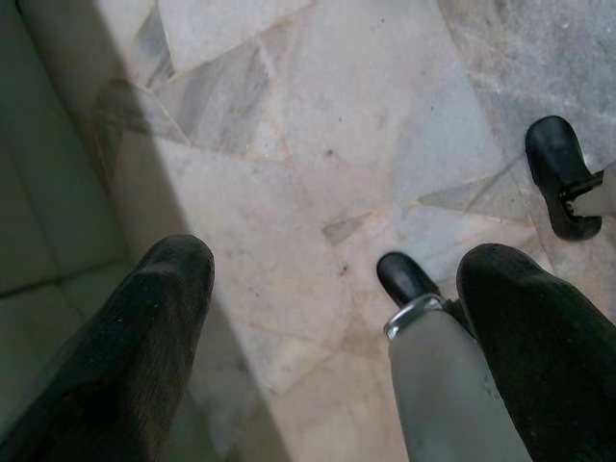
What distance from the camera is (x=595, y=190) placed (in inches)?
20.28

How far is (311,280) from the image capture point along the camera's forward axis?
69.5 centimetres

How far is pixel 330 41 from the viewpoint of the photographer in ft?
2.10

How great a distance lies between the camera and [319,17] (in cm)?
63.7

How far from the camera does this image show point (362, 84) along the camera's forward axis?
639 millimetres

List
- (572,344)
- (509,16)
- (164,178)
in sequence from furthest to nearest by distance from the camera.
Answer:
1. (164,178)
2. (509,16)
3. (572,344)

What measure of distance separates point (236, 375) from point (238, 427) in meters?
0.11

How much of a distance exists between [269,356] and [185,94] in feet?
1.64

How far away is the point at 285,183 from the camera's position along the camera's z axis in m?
0.68

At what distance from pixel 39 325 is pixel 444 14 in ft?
2.27

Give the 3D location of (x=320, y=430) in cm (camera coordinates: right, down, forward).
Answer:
(1.8, 37.5, 73.8)

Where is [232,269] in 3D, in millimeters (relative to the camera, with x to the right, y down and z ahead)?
(-145, 70, 718)

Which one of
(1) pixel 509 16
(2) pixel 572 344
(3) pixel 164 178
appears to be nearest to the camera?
(2) pixel 572 344

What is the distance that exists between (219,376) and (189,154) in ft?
1.40

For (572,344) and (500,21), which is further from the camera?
(500,21)

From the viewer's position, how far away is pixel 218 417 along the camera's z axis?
0.78 m

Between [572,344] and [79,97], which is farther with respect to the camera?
[79,97]

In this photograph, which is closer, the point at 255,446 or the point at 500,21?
the point at 500,21

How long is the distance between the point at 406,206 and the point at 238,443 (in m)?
0.57

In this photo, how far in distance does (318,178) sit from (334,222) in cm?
8.1

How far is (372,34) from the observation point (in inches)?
24.67

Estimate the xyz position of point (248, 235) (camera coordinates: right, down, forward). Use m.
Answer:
(-0.112, 0.006, 0.703)

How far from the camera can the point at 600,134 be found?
23.46 inches
